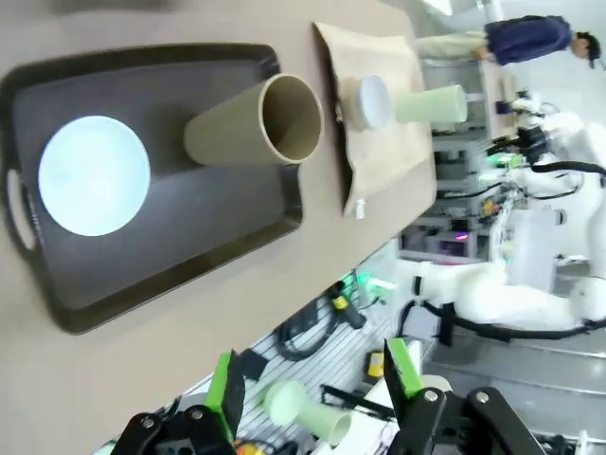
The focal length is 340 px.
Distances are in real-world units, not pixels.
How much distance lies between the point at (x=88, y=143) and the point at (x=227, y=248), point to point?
Approx. 231 mm.
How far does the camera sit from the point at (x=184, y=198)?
Approx. 414 mm.
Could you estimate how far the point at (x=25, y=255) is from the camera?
Approx. 254 mm.
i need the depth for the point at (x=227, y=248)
Approx. 459 mm.
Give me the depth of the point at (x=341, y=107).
Approx. 600 mm.
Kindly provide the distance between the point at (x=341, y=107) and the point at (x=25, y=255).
Approx. 545 mm.
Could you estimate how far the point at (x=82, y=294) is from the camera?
Approx. 324 mm.
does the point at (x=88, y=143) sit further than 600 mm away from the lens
No.
